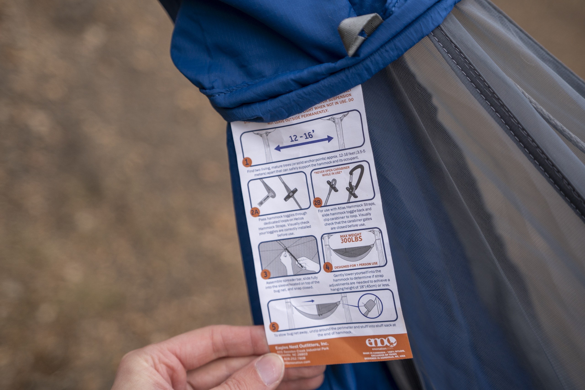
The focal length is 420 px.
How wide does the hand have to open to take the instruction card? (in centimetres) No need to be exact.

7 cm

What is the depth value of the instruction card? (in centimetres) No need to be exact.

21 cm

